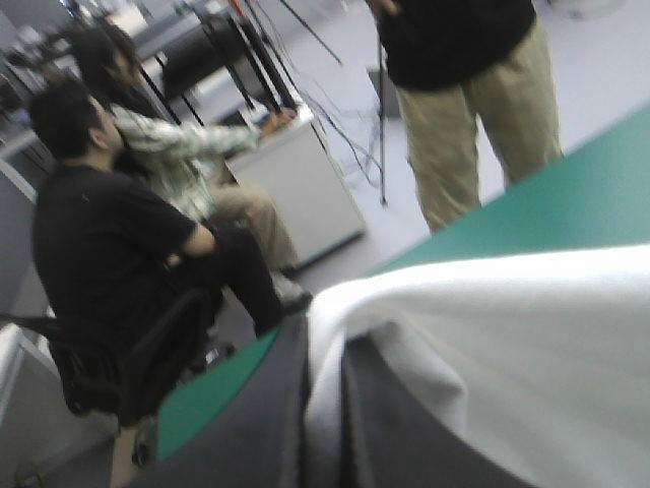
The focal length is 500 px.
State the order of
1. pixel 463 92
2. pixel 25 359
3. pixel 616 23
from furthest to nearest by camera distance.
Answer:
pixel 616 23, pixel 25 359, pixel 463 92

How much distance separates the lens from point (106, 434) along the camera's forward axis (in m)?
2.217

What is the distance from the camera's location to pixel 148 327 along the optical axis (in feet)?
5.374

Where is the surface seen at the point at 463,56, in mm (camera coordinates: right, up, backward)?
(329, 376, -1168)

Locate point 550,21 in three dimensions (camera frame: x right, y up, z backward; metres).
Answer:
(1.378, 1.186, -3.047)

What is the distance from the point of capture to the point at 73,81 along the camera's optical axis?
160.8 centimetres

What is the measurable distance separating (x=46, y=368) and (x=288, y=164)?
1259 mm

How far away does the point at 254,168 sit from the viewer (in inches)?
85.18

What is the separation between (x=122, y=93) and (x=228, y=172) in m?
0.520

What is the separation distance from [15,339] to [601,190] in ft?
6.525

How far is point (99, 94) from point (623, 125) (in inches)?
71.49

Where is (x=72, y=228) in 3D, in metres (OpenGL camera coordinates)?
(-0.748, -0.027, -1.523)

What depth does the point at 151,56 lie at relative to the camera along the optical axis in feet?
8.124

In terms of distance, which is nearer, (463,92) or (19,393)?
(463,92)

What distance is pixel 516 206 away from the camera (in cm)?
77.3

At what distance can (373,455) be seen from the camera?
6.5 cm

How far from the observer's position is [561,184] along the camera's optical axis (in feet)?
2.506

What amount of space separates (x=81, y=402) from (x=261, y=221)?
92.8cm

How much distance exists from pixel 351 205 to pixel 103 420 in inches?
56.47

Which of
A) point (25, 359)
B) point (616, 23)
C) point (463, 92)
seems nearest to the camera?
point (463, 92)

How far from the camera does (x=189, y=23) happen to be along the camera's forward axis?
99.04 inches

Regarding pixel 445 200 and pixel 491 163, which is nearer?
pixel 445 200
